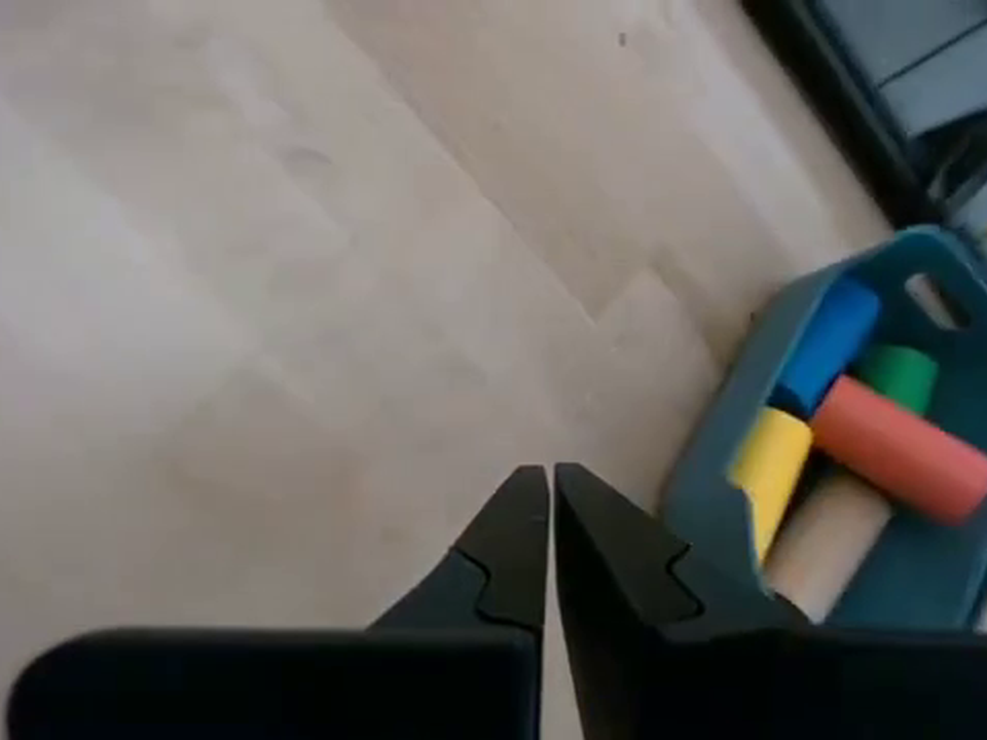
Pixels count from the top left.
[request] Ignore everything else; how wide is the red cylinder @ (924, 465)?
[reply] 3.1 cm
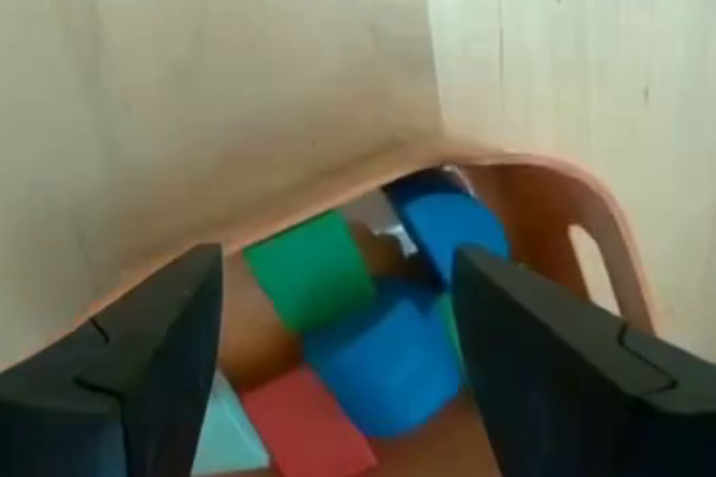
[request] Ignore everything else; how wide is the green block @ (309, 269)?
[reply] 2.9 cm
